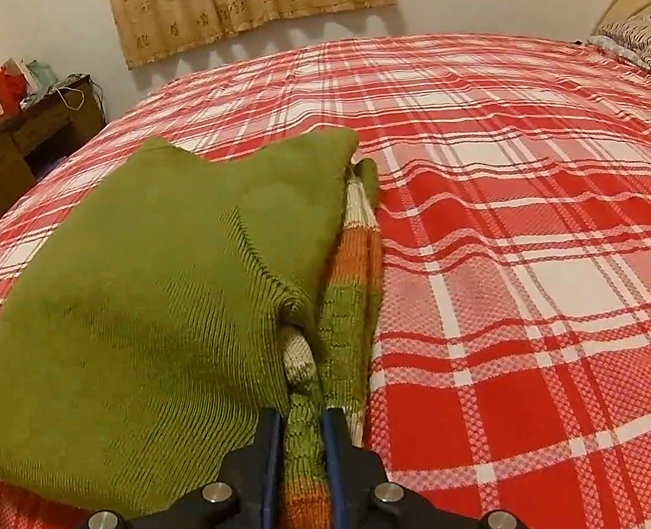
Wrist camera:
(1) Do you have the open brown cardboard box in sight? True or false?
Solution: False.
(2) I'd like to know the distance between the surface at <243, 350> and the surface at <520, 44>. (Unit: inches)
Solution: 46.5 inches.
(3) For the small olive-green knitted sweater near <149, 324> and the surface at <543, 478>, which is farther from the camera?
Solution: The small olive-green knitted sweater near <149, 324>.
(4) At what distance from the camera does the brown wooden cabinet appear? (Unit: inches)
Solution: 46.1 inches.
